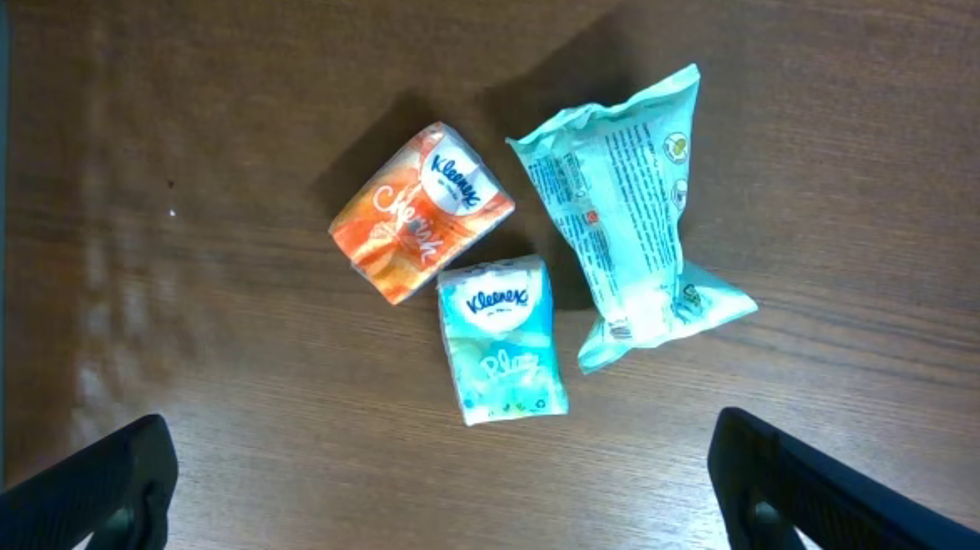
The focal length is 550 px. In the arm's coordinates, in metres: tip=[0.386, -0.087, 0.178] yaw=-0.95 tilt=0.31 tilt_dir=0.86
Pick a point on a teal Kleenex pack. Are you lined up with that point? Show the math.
Teal Kleenex pack: pixel (495, 296)
Spot straight below the gripper: (471, 268)
Offset right in the picture ≈ 0.012 m
Offset up in the picture ≈ -0.012 m
Picture right, in the arm's axes = (cos(yaw), sin(yaw)) = (cos(-0.95), sin(-0.95)) = (0.582, -0.813)
Picture up, in the arm's axes = (-sin(yaw), cos(yaw)) = (0.813, 0.582)
Move = offset right · picture right + offset up · picture up = 0.012 · (0.582, -0.813) + (-0.012) · (0.813, 0.582) = (-0.003, -0.017) m
Target = tip + move = (0.386, -0.087) + (-0.003, -0.017) = (0.383, -0.104) m
Length of the move = √((-0.003)² + (-0.017)²) = 0.017 m
Lined up (within 0.02 m)? 0.017 < 0.02, so yes
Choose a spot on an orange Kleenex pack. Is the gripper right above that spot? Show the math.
Orange Kleenex pack: pixel (432, 201)
Spot straight below the gripper: (471, 268)
Offset right in the picture ≈ -0.019 m
Offset up in the picture ≈ 0.031 m
Picture right, in the arm's axes = (cos(yaw), sin(yaw)) = (cos(-0.95), sin(-0.95)) = (0.582, -0.813)
Picture up, in the arm's axes = (-sin(yaw), cos(yaw)) = (0.813, 0.582)
Move = offset right · picture right + offset up · picture up = -0.019 · (0.582, -0.813) + 0.031 · (0.813, 0.582) = (0.014, 0.033) m
Target = tip + move = (0.386, -0.087) + (0.014, 0.033) = (0.400, -0.054) m
Length of the move = √(0.014² + 0.033²) = 0.036 m
Lined up (within 0.02 m)? 0.036 ≥ 0.02, so no
